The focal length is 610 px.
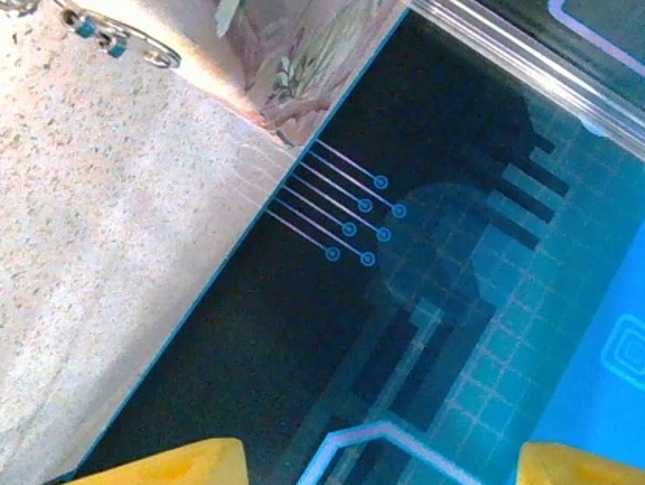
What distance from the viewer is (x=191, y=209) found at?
1.477 ft

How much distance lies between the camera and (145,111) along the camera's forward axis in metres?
0.292

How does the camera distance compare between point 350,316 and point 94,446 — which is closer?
point 94,446

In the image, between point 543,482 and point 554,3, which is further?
point 554,3

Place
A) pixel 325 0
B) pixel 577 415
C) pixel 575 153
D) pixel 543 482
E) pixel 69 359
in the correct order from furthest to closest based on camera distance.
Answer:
pixel 575 153 → pixel 577 415 → pixel 69 359 → pixel 325 0 → pixel 543 482

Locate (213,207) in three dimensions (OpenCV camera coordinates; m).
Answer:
(-0.087, -0.028, 0.499)

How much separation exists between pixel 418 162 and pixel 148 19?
2.351 feet

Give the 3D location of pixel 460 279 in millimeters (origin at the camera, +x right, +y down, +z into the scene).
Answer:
(173, 46, 743)

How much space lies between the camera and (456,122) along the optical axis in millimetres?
792

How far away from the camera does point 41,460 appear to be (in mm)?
487

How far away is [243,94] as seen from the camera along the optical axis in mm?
126

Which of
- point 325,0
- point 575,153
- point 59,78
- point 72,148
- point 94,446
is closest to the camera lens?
point 325,0

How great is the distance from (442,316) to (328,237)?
169 millimetres

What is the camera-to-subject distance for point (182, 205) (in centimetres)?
42.3

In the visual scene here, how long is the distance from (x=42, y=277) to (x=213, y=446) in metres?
0.245

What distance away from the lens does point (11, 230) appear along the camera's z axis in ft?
0.829

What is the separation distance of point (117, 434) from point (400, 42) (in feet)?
1.965

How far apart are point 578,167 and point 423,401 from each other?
14.74 inches

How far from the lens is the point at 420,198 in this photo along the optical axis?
2.512ft

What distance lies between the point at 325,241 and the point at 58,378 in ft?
1.285

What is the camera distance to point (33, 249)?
27.7cm

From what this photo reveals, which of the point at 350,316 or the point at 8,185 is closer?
the point at 8,185

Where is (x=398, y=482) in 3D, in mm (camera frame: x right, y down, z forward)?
(88, 275, 683)
